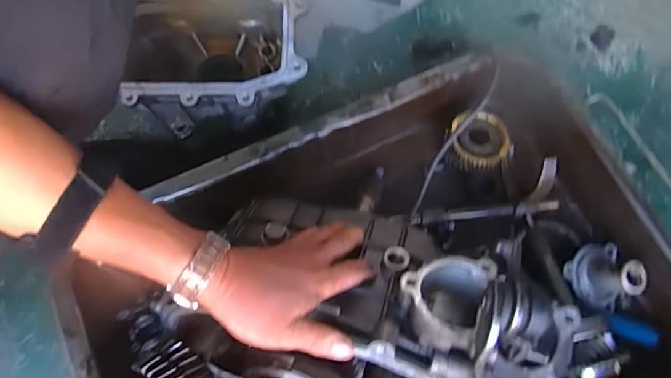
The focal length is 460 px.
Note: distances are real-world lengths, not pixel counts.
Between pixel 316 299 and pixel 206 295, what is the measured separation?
0.082 m

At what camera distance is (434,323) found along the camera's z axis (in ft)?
1.171

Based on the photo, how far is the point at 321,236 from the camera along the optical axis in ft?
1.343

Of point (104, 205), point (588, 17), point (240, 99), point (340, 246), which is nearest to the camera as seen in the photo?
point (104, 205)

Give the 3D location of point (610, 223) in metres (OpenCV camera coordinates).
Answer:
(0.356, 0.044, 0.590)

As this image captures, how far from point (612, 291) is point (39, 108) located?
60.3 centimetres

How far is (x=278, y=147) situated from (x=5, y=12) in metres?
0.308

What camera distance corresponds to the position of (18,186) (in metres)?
0.268

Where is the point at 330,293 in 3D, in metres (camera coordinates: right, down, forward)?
(-0.004, 0.083, 0.365)

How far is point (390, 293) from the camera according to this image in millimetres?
403

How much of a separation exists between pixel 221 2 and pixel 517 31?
447 mm

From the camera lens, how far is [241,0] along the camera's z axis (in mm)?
570

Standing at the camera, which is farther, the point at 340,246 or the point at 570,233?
the point at 570,233

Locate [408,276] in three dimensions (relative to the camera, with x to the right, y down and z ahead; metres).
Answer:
(0.061, 0.073, 0.384)

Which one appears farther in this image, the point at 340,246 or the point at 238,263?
the point at 340,246

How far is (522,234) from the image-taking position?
591 mm

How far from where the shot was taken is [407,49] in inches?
27.03

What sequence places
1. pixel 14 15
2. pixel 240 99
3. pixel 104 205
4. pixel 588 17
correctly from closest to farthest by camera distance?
pixel 14 15, pixel 104 205, pixel 240 99, pixel 588 17

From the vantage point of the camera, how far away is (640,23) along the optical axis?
71.4 centimetres

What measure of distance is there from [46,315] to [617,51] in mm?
884

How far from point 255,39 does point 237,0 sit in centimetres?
6.9

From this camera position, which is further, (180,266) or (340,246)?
(340,246)

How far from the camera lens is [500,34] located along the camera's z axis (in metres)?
0.706
